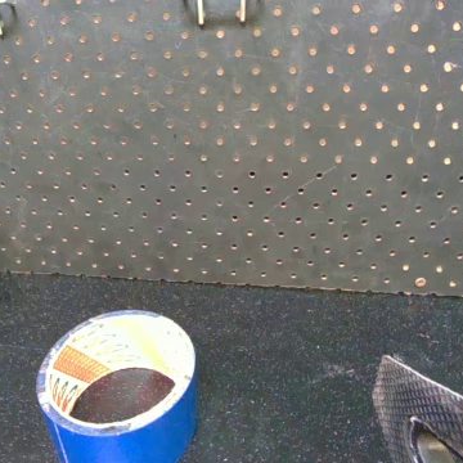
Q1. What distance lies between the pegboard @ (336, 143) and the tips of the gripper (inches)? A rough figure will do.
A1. 10 in

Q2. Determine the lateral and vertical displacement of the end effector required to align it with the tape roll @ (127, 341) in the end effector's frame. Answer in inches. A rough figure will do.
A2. left: 2 in; down: 5 in

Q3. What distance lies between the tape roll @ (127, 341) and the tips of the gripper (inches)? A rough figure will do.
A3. 7 in

